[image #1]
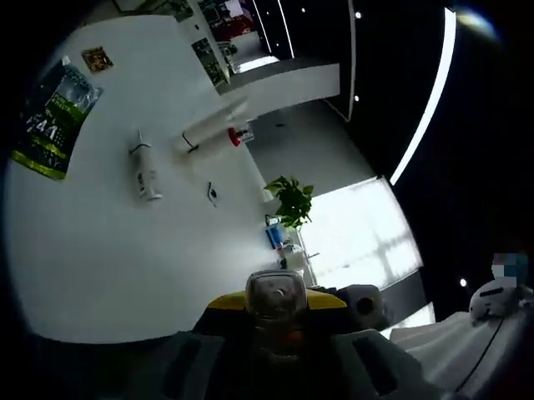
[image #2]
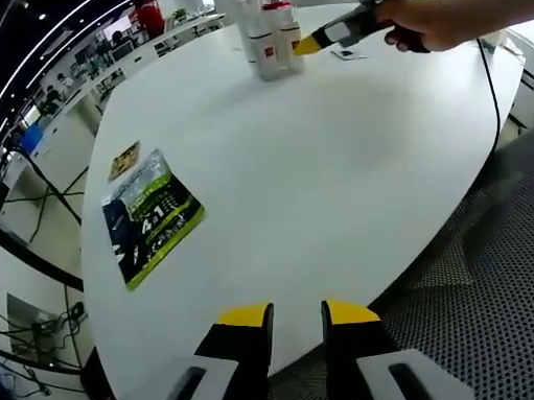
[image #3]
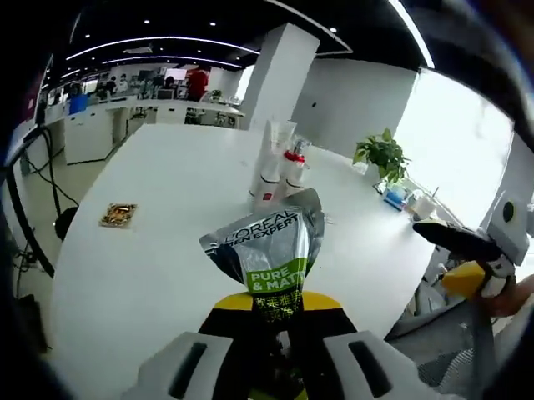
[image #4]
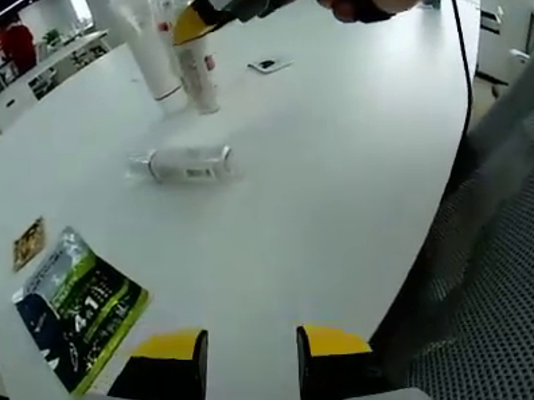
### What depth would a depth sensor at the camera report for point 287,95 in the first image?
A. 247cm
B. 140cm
A

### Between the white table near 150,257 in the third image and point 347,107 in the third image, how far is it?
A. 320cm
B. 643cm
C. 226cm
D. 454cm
A

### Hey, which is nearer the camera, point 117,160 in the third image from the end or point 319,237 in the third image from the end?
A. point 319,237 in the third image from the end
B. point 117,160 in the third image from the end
A

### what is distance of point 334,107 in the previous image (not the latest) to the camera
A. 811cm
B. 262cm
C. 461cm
B

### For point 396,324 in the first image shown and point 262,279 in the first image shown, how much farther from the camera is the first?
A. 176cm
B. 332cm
A

